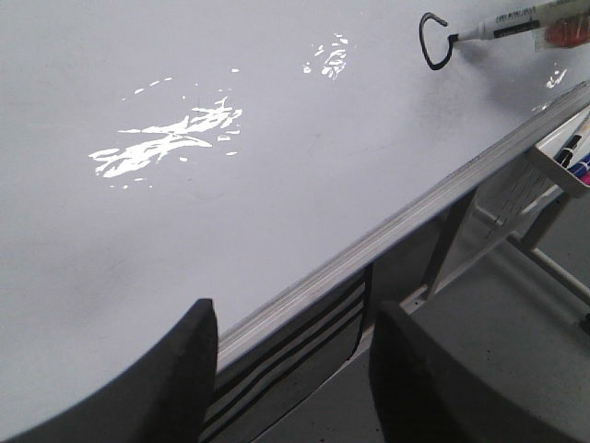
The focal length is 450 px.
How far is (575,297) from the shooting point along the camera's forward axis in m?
1.194

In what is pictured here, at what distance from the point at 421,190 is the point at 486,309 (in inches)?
38.18

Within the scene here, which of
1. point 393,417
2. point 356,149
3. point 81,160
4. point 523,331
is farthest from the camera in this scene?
point 523,331

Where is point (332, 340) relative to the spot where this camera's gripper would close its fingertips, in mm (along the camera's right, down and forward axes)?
(42, 123, 404)

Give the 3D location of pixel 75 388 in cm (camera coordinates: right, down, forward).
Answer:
(-11.8, 9.9, 24.6)

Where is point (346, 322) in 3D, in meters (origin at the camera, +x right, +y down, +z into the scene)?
(0.057, 0.135, 0.515)

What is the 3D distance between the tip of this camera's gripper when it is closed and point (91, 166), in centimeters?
16.4

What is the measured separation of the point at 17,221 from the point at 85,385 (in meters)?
0.095

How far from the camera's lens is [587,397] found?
1052mm

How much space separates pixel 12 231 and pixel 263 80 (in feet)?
0.507

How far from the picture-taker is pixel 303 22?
28.0 centimetres

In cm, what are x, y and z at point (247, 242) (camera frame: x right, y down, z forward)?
(-3.0, 2.4, 28.2)

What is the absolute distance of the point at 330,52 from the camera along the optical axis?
293 millimetres

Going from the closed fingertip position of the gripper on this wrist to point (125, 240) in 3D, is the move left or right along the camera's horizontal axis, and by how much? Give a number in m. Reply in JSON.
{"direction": "left", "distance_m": 0.091}

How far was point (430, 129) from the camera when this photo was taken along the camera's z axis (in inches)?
13.31

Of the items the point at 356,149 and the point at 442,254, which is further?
the point at 442,254

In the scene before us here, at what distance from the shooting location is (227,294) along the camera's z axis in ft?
0.917

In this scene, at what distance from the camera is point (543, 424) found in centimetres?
6.6

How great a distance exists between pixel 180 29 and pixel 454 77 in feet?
0.667

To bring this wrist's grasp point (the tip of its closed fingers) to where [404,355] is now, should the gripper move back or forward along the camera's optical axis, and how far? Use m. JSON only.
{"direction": "back", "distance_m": 0.028}

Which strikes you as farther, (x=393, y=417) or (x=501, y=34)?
(x=501, y=34)

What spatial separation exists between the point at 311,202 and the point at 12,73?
0.177 metres

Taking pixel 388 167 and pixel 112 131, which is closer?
pixel 112 131

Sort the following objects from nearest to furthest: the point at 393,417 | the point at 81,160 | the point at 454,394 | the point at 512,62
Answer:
the point at 454,394 < the point at 393,417 < the point at 81,160 < the point at 512,62

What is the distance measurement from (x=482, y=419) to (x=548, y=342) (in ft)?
4.120

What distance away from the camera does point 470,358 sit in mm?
1110

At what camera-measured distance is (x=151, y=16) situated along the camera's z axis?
0.238 metres
